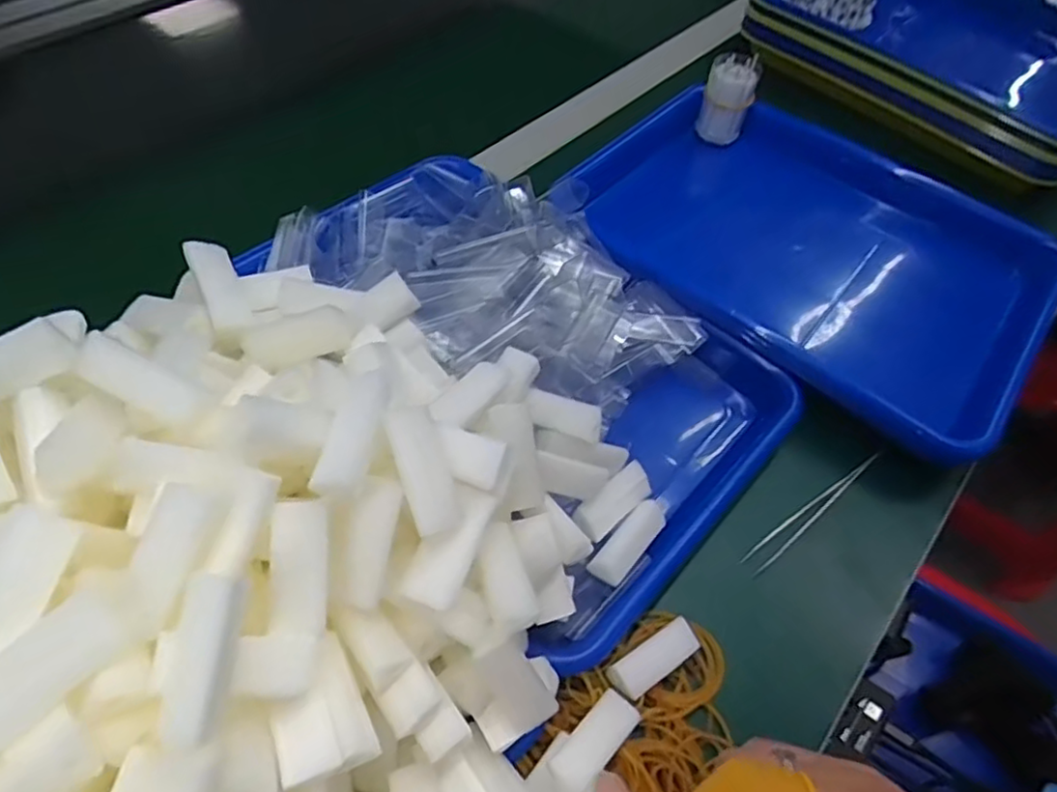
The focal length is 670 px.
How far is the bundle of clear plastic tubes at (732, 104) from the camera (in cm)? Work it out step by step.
Edge pixels: (739, 53), (715, 145)
True size ≈ 8.2 cm
Apparent size = √((739 − 715)² + (145 − 53)²) = 95 px
Distance from the camera = focal length × true size / apparent size = 670 × 8.2 / 95 = 57.8 cm
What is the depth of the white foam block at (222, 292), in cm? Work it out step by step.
Edge pixels: (198, 241), (236, 331)
True size ≈ 4.6 cm
Apparent size = √((236 − 198)² + (331 − 241)²) = 98 px
Distance from the camera = focal length × true size / apparent size = 670 × 4.6 / 98 = 31.4 cm
